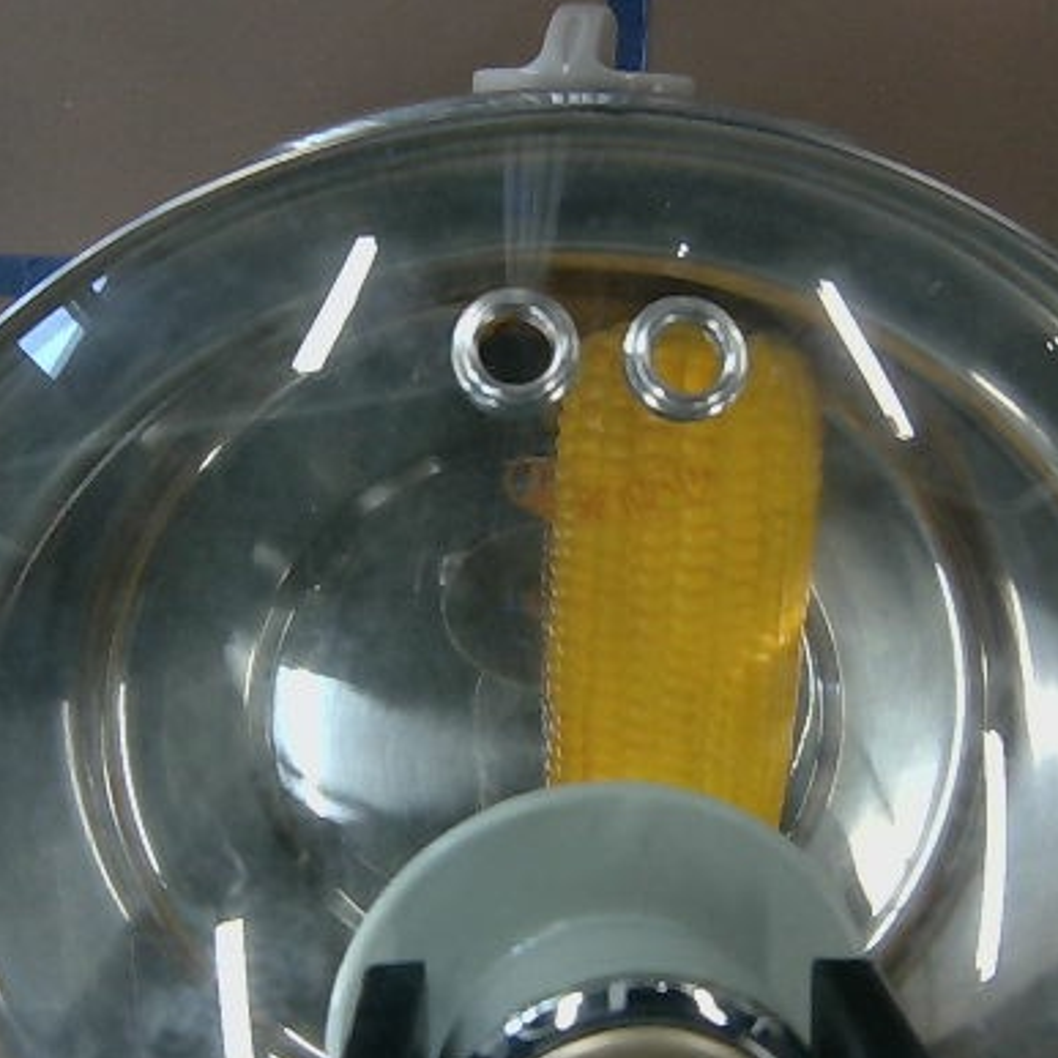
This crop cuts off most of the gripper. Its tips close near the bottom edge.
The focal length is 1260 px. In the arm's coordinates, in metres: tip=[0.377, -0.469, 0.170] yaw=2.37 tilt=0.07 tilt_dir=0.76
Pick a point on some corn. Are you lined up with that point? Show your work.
Corn: pixel (684, 520)
Where the gripper would land: (618, 1029)
Offset right in the image ≈ 0.018 m
Offset up in the image ≈ 0.055 m
Image right, in the arm's axes = (cos(yaw), sin(yaw)) = (cos(2.37), sin(2.37)) = (-0.717, 0.697)
Image up, in the arm's axes = (-sin(yaw), cos(yaw)) = (-0.697, -0.717)
Move = offset right × image right + offset up × image up = 0.018 × (-0.717, 0.697) + 0.055 × (-0.697, -0.717) = (-0.051, -0.027) m
Target = tip + move = (0.377, -0.469) + (-0.051, -0.027) = (0.326, -0.496) m
Length of the move = √((-0.051)² + (-0.027)²) = 0.058 m
Lined up (within 0.02 m)? 0.058 ≥ 0.02, so no
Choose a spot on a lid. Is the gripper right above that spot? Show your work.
Lid: pixel (507, 441)
Where the gripper would land: (618, 1029)
Offset right in the image ≈ -0.015 m
Offset up in the image ≈ 0.067 m
Image right, in the arm's axes = (cos(yaw), sin(yaw)) = (cos(2.37), sin(2.37)) = (-0.717, 0.697)
Image up, in the arm's axes = (-sin(yaw), cos(yaw)) = (-0.697, -0.717)
Move = offset right × image right + offset up × image up = -0.015 × (-0.717, 0.697) + 0.067 × (-0.697, -0.717) = (-0.036, -0.058) m
Target = tip + move = (0.377, -0.469) + (-0.036, -0.058) = (0.341, -0.527) m
Length of the move = √((-0.036)² + (-0.058)²) = 0.068 m
Lined up (within 0.02 m)? 0.068 ≥ 0.02, so no
